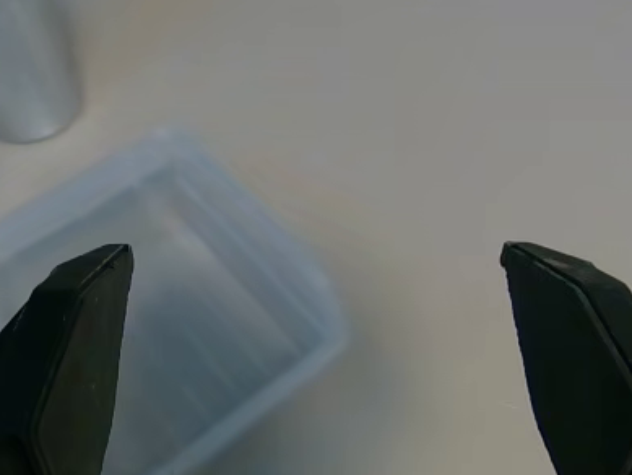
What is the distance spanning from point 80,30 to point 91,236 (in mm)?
162

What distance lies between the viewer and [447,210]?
0.29 metres

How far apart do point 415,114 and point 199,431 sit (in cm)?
18.9

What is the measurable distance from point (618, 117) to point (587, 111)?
1.5 centimetres

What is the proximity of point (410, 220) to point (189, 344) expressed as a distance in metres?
0.11

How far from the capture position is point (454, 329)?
25.9 cm

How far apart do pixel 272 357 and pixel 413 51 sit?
0.20m

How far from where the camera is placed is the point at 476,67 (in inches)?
13.78

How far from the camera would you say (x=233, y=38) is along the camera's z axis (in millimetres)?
370

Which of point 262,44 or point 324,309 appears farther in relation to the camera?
point 262,44

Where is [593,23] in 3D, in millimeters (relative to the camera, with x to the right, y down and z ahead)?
(157, -122, 372)

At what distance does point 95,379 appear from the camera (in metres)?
0.10

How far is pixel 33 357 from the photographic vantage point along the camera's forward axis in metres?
0.09

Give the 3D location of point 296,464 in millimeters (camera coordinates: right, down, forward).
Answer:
(-7, 80, 227)

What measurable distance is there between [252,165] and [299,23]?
116 mm

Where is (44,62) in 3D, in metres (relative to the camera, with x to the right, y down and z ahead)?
(-0.127, -0.082, 0.290)

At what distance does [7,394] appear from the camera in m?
0.08

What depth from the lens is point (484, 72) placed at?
13.67 inches

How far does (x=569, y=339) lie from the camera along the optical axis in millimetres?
103

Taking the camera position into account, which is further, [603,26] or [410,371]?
[603,26]

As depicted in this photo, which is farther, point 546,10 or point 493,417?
point 546,10
